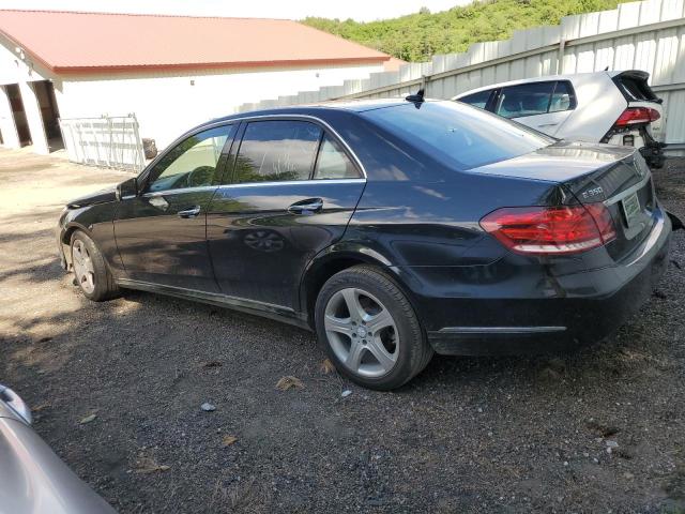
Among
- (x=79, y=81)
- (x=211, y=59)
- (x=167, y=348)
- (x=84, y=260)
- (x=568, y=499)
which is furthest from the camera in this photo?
(x=211, y=59)

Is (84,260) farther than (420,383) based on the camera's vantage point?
Yes

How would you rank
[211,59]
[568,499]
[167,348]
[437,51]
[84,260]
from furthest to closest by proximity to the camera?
[437,51] → [211,59] → [84,260] → [167,348] → [568,499]

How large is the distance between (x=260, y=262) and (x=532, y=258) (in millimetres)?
1770

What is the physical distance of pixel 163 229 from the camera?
441 centimetres

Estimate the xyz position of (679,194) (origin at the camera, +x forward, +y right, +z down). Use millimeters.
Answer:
(7281, 4206, -782)

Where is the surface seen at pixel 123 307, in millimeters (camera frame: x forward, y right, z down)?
(5293, -1988, 462)

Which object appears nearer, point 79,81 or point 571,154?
point 571,154

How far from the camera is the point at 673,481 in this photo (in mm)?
2475

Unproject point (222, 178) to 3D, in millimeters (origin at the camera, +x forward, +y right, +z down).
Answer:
(4062, -840, -548)

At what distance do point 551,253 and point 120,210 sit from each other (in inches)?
139

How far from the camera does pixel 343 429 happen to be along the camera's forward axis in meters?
3.11

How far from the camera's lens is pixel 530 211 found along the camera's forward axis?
8.89ft

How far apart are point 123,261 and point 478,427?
3301 mm

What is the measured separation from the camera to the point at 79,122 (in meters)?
18.6

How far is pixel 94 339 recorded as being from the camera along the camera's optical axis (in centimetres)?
461

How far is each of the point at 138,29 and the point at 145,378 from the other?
27107 mm

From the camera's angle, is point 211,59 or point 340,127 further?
point 211,59

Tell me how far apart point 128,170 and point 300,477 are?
49.6 feet

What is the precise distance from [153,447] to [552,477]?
2012 millimetres

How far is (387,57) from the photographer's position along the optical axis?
112ft

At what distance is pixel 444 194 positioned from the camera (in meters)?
2.94

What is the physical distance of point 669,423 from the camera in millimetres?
2855
